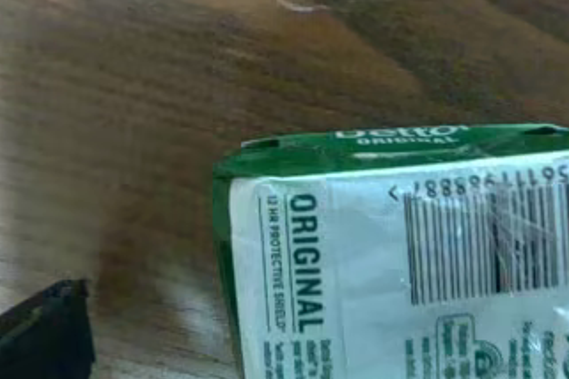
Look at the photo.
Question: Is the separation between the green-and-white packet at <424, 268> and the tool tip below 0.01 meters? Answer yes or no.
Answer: no

